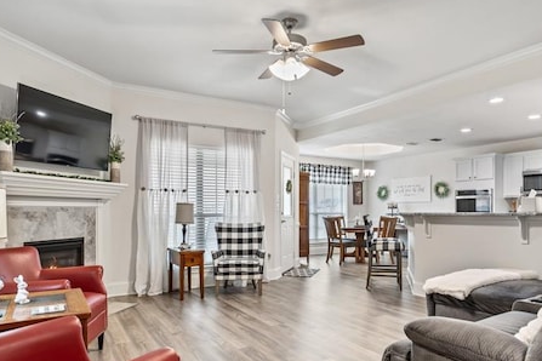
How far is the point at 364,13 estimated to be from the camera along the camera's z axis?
3074 mm

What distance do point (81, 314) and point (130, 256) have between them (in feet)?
10.0

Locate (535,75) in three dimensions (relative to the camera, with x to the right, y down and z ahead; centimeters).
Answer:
(252, -99, 365)

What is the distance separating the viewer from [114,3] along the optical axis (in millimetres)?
2991

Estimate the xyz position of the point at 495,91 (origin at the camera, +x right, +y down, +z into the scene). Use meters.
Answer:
(2.36, -0.93, 4.04)

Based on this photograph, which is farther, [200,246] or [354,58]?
[200,246]

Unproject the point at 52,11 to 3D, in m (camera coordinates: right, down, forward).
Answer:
(-1.73, -1.33, 3.17)

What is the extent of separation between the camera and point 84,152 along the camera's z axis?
169 inches

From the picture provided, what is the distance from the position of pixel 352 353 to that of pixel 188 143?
3.54 meters

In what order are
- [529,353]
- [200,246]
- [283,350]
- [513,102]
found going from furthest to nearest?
1. [200,246]
2. [513,102]
3. [283,350]
4. [529,353]

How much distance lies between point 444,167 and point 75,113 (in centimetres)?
724

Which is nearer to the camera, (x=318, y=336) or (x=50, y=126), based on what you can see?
(x=318, y=336)

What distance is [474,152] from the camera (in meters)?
7.83

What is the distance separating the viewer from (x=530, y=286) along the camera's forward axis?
9.73 ft

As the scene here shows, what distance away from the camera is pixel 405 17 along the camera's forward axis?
3123 mm

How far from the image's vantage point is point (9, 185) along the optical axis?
11.2ft

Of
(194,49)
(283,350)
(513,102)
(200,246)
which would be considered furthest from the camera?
(200,246)

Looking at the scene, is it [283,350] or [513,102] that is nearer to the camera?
[283,350]

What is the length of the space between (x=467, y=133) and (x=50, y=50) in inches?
239

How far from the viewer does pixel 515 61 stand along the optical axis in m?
3.80

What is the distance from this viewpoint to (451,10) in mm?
3002

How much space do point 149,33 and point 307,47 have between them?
1436 mm

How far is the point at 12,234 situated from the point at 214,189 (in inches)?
97.5
